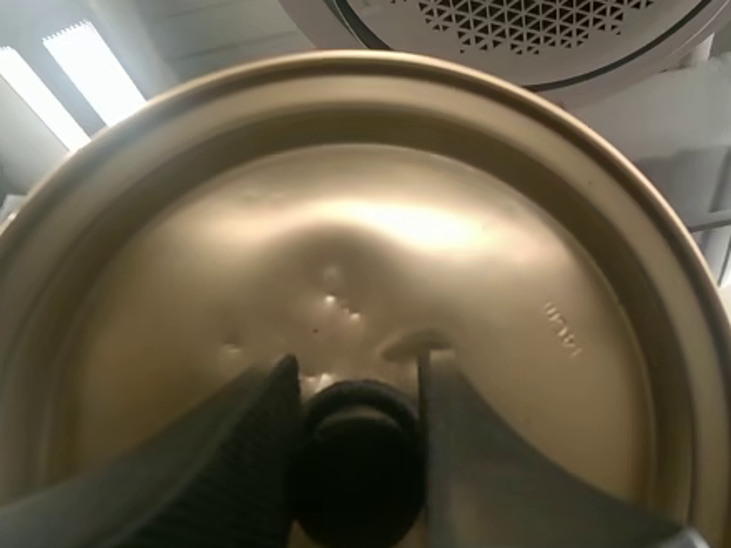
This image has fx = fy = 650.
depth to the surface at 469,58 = 1192 mm
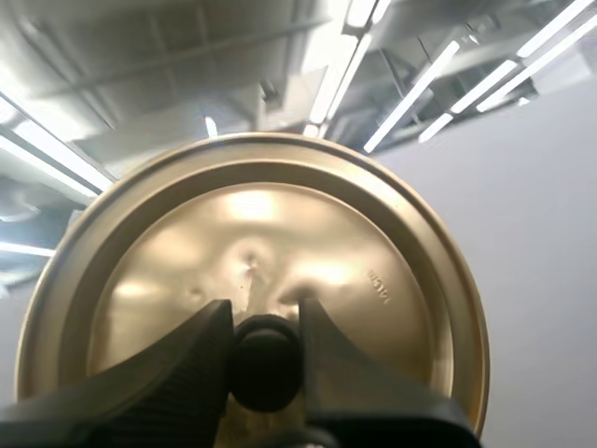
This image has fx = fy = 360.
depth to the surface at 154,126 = 2507 mm
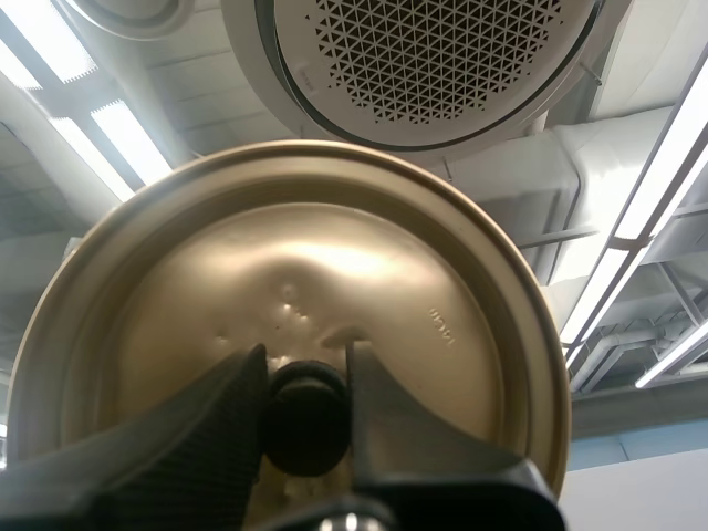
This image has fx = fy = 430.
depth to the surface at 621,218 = 1767 mm
